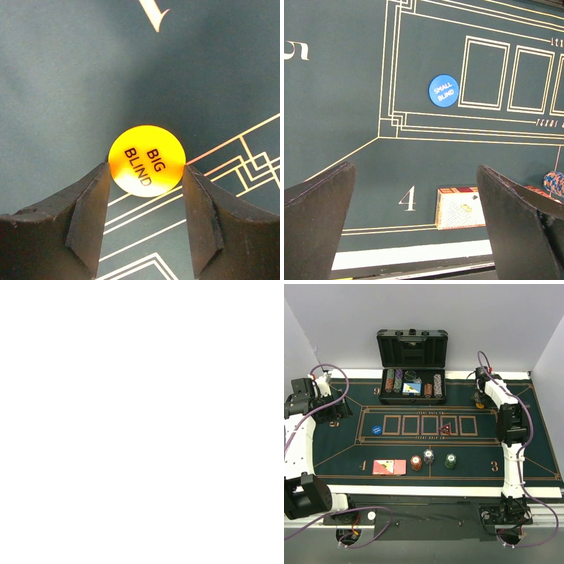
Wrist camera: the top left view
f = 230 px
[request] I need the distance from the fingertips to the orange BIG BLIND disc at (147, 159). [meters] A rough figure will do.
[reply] The orange BIG BLIND disc at (147, 159) is 0.01 meters away.
